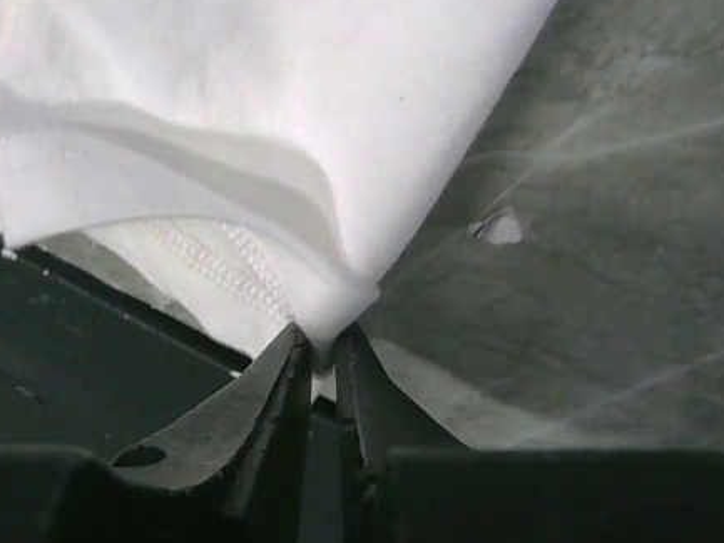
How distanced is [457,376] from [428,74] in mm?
78

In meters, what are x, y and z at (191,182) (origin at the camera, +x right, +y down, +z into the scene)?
(-0.034, -0.018, 0.129)

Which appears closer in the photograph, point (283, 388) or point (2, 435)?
point (283, 388)

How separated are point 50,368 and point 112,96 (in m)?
0.124

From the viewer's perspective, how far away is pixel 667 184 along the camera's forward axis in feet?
0.374

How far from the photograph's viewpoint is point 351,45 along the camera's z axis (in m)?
0.112

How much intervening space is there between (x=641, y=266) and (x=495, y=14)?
0.056 metres

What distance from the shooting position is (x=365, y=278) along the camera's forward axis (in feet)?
0.432

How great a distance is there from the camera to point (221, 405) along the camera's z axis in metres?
0.094

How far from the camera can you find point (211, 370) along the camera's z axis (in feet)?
0.622

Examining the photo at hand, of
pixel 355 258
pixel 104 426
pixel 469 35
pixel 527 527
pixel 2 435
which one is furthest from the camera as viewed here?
pixel 2 435

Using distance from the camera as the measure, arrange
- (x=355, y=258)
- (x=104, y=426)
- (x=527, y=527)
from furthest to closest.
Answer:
(x=104, y=426) → (x=355, y=258) → (x=527, y=527)

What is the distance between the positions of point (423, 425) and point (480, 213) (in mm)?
56

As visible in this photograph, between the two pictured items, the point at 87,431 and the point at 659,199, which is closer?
the point at 659,199

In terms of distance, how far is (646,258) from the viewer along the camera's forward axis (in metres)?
0.123

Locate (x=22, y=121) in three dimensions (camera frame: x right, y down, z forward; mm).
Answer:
(-70, -31, 133)

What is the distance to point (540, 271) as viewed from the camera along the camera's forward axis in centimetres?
13.3

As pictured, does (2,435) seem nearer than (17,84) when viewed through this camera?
No

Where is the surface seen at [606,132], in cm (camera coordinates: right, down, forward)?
(4.2, -2.4, 11.3)

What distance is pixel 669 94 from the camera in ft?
0.347

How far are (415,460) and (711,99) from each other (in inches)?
3.60

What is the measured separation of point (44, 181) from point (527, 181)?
0.318ft

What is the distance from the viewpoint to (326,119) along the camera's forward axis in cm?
12.0
